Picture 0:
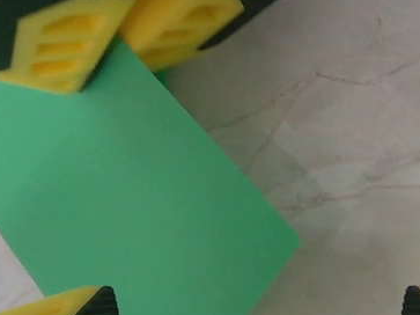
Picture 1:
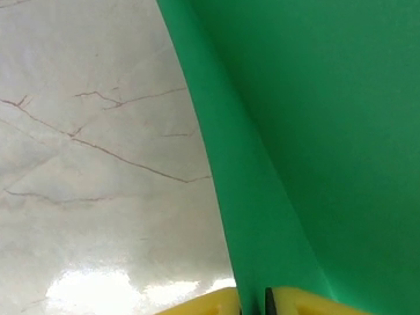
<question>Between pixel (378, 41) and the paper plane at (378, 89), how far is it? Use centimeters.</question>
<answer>1.2 centimeters</answer>
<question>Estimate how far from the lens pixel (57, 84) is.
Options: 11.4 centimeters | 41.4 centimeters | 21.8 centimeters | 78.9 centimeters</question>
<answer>11.4 centimeters</answer>
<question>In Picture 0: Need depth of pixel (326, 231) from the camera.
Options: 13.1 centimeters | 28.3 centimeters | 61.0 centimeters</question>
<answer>13.1 centimeters</answer>
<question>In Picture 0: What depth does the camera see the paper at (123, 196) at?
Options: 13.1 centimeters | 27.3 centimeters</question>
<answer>13.1 centimeters</answer>
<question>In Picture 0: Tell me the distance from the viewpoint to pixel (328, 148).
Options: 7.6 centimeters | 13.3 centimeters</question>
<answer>13.3 centimeters</answer>
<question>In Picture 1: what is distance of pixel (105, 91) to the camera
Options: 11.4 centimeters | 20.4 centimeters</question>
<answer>11.4 centimeters</answer>
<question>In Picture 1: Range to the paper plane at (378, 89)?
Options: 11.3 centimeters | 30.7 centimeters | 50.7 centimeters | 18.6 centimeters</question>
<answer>11.3 centimeters</answer>
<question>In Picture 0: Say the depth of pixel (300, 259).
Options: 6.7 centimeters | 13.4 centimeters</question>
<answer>13.4 centimeters</answer>
